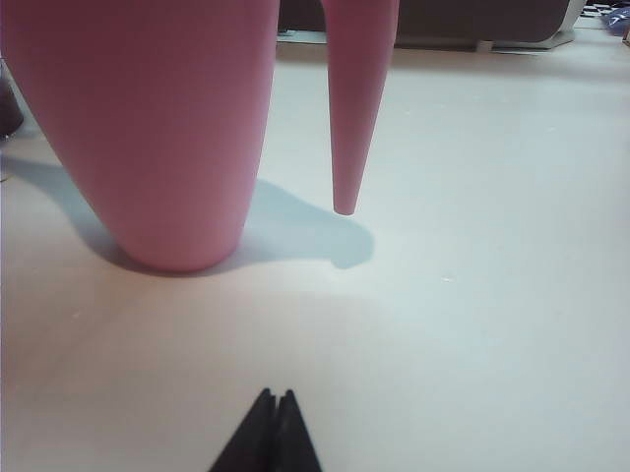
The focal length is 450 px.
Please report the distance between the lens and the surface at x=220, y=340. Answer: About 25.5 cm.
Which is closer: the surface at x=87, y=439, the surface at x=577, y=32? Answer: The surface at x=87, y=439.
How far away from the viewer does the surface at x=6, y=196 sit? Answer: About 36.6 cm.
